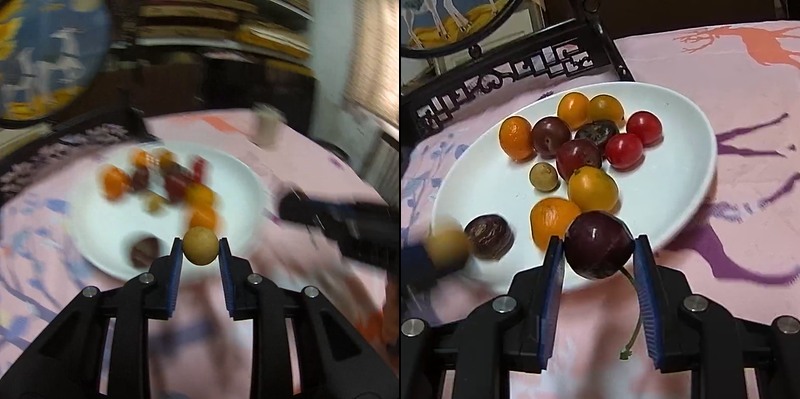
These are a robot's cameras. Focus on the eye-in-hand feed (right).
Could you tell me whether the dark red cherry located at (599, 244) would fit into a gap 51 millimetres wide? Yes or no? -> yes
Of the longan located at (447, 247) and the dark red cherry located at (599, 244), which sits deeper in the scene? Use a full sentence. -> Between the longan located at (447, 247) and the dark red cherry located at (599, 244), the one lying at greater depth is the longan.
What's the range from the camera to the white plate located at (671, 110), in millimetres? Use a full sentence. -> In this image, the depth of the white plate located at (671, 110) is roughly 288 millimetres.
